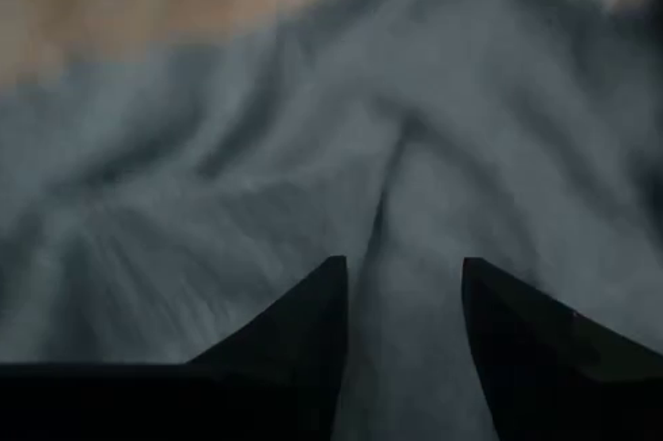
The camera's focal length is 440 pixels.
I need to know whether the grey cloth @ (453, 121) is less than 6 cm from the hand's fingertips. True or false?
False.

